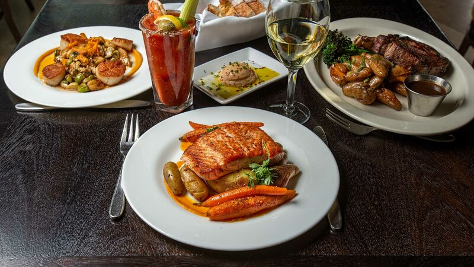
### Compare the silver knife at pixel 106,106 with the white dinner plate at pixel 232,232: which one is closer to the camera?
The white dinner plate.

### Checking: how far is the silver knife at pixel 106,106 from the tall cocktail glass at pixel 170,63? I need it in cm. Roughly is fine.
13 cm.

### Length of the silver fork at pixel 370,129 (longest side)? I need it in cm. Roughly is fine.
21 cm.

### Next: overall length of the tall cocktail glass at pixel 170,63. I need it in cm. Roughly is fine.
16 cm.

